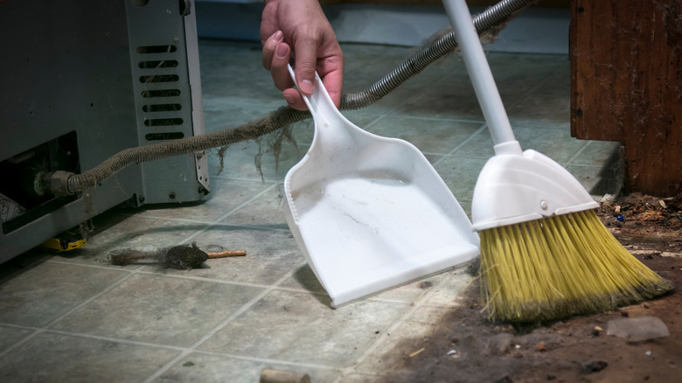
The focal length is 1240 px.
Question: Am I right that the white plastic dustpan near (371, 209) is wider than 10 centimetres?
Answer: Yes.

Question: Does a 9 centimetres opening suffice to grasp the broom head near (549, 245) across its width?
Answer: No.

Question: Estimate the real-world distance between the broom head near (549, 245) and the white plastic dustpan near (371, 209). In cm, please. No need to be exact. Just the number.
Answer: 28

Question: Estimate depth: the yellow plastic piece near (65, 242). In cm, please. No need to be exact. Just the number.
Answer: 172

